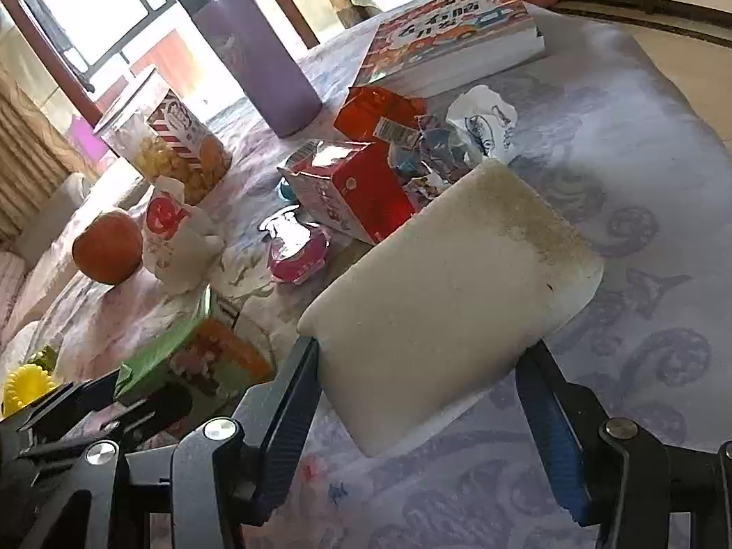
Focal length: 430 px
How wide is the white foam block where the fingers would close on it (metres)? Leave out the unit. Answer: 0.049
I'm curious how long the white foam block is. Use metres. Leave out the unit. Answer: 0.081
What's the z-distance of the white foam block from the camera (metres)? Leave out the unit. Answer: 0.111
